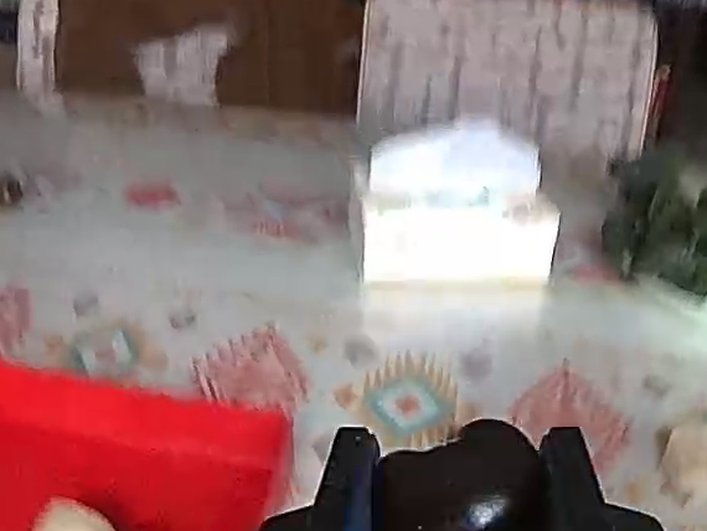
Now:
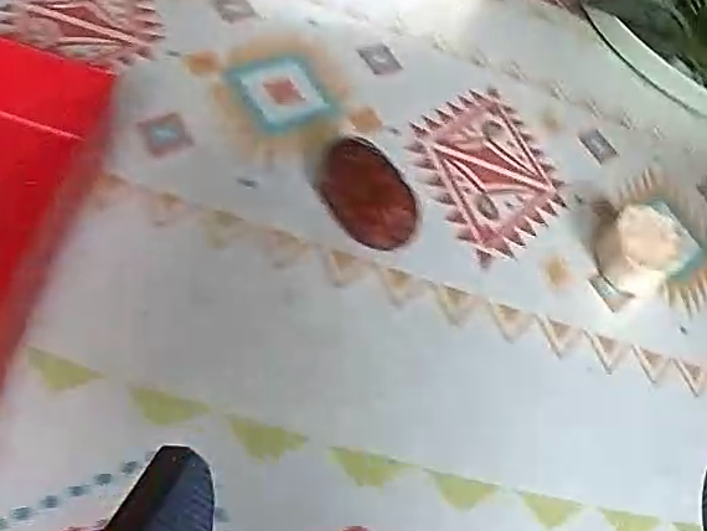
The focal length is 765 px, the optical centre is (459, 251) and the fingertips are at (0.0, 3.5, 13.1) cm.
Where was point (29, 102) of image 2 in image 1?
[228, 441]
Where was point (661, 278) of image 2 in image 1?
out of view
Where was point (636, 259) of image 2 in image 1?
[686, 464]
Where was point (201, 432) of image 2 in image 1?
out of view
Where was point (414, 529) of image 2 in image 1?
out of view
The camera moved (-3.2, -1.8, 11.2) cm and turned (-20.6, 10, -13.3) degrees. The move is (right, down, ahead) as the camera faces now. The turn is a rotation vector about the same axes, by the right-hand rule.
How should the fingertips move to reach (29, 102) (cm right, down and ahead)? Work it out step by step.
Same point in image 1: (228, 441)
Lens distortion: too large to triangulate
Estimated depth ≈ 22.8 cm
Right of the camera ≈ -14.7 cm
Down from the camera ≈ -5.1 cm
From the fingertips = (right, down, depth) − fingertips = (-14.7, -5.1, 22.8) − (0.0, 3.5, 13.1) = (-14.7, -8.6, 9.7) cm
Would the fingertips close on that exact spot? no
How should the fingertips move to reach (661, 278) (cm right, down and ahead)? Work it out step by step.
Same point in image 1: out of view, so can't triangulate
Estimated depth ≈ 30.7 cm
Right of the camera ≈ 8.3 cm
Down from the camera ≈ 1.1 cm
From the fingertips = (right, down, depth) − fingertips = (8.3, 1.1, 30.7) − (0.0, 3.5, 13.1) = (8.3, -2.4, 17.6) cm
Would the fingertips close on that exact spot? no
